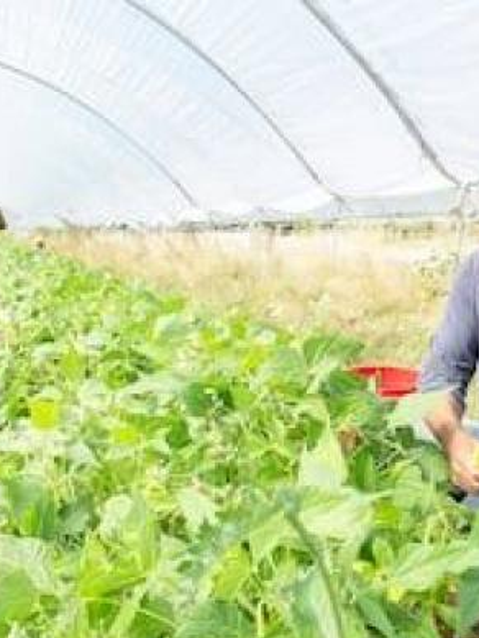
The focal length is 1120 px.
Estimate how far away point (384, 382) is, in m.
3.492
